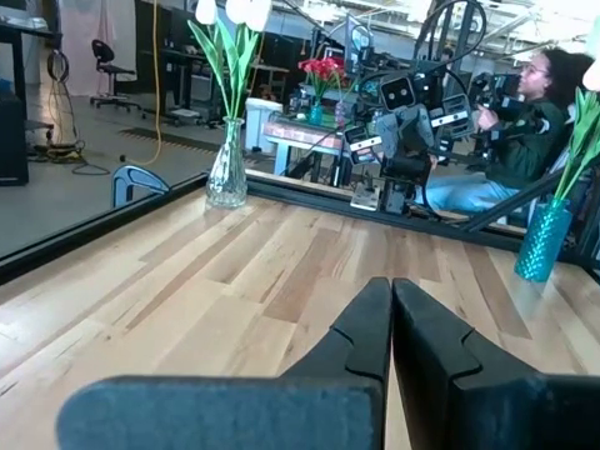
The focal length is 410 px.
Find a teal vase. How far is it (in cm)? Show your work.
Location: (549, 226)
Edges: (529, 280), (558, 200)
Size in pixels = √((558 − 529)² + (280 − 200)²) = 85 px
Physical size ≈ 13.2 cm
Distance from the camera = focal length × physical size ÷ size in pixels = 410 × 13.2 ÷ 85 = 63.7 cm
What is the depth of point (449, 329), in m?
0.074
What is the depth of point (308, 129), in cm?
188.5
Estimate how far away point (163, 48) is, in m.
4.762
